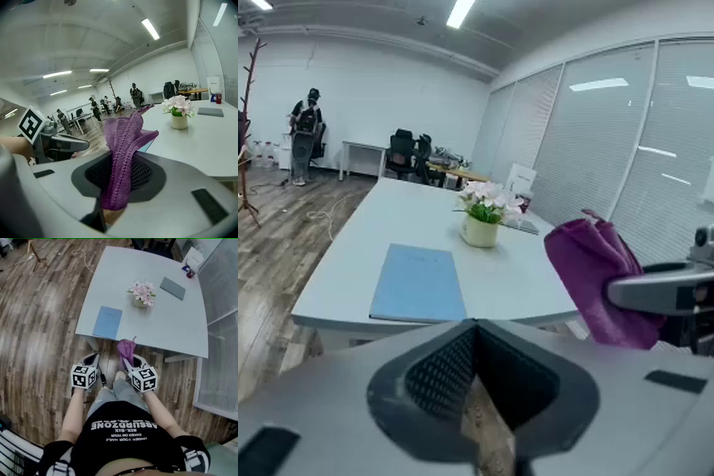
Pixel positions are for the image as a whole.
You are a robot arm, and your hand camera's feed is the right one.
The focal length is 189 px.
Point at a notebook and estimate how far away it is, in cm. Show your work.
Pixel: (420, 282)
Endpoints: (378, 281), (459, 287)
Apparent size = √((459 − 378)² + (287 − 281)²) = 81 px
Physical size ≈ 14.7 cm
Distance = focal length × physical size / apparent size = 189 × 14.7 / 81 = 34.3 cm
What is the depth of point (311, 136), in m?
2.556
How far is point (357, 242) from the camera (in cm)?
40.2
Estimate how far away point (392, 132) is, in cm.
358.8
